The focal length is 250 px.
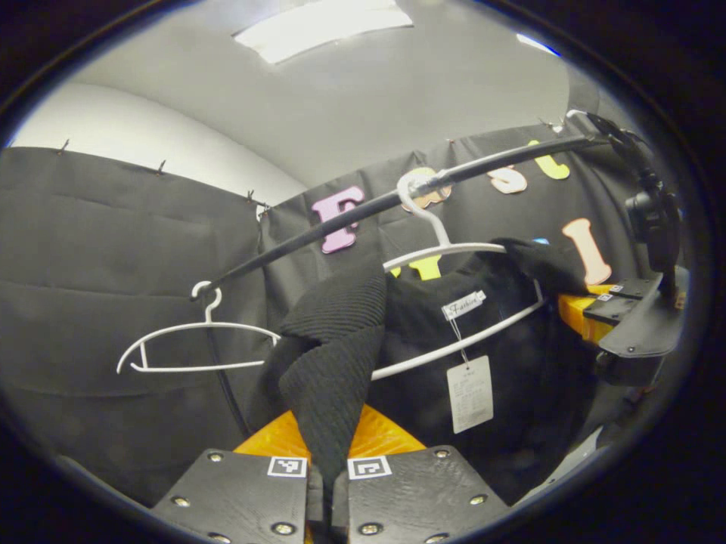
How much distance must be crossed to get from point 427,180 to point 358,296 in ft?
0.569

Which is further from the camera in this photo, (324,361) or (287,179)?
(287,179)

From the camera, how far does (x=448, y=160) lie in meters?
0.954

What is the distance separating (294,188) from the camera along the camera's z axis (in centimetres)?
246.2

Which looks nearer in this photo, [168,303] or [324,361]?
[324,361]

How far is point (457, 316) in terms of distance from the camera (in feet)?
0.754

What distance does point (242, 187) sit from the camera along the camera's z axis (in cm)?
167.7

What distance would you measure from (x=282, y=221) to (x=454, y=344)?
4.108 ft

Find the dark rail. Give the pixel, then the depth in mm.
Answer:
[328, 224], 289 mm

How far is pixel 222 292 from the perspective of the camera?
930 millimetres

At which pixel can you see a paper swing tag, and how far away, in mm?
[470, 393], 204 mm

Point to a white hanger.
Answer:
(449, 249)

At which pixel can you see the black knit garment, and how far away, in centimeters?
(494, 340), 21.6 centimeters

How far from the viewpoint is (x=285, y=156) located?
88.17 inches

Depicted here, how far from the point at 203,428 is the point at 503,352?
0.958m

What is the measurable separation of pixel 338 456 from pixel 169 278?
0.983m

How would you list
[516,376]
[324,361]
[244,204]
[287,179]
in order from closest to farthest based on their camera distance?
[324,361] → [516,376] → [244,204] → [287,179]

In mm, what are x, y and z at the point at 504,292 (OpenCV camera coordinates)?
(155, 23, 230)

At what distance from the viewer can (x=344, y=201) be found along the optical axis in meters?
1.144

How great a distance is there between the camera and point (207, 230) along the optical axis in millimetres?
977

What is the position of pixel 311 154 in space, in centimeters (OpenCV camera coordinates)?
(-50.3, -144.6, 228.6)
